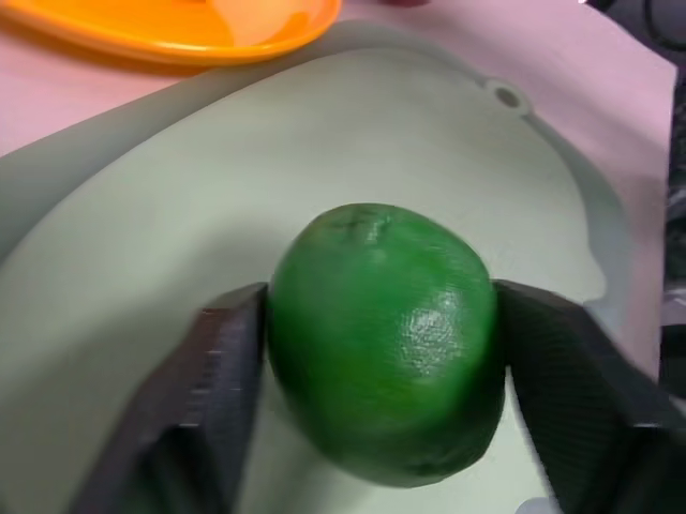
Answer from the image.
what depth is the lime seen at column 387, row 343 at
Give it in meters. Answer in a sentence.
Answer: The lime seen at column 387, row 343 sits 0.077 meters from the camera.
Is the spot at column 464, row 162 more distant from the camera than 0.09 meters? Write 1 for yes and 0 for no.
Answer: 1
Can you tell how far the spot at column 383, row 20 is from the camera (meters)? Answer in a sentence.
Answer: The camera is separated from the spot at column 383, row 20 by 0.273 meters.
how far apart the lime seen at column 387, row 343 and the spot at column 464, row 162
Give it in meters. Answer in a sentence.
Answer: The lime seen at column 387, row 343 and the spot at column 464, row 162 sit about 0.162 meters from each other.
